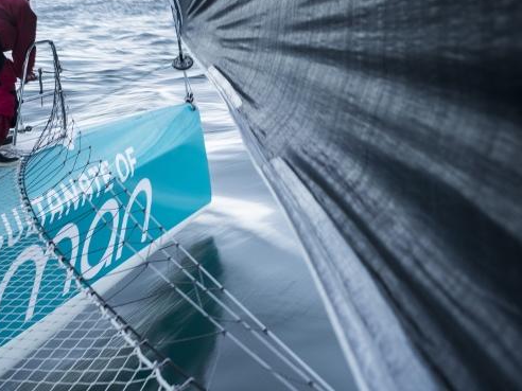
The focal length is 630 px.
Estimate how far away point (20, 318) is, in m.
3.34
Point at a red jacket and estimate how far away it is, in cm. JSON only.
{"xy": [4, 21], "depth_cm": 430.0}
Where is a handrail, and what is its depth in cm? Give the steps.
Location: (41, 93)
Endpoints: (15, 145), (51, 40)
Size in pixels = sqrt((51 - 15)**2 + (145 - 40)**2) = 111 px
Physical size ~ 74.7 cm
Depth = focal length * physical size / size in pixels = 630 * 74.7 / 111 = 424.0 cm
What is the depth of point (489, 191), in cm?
167.2
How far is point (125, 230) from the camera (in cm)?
405.1
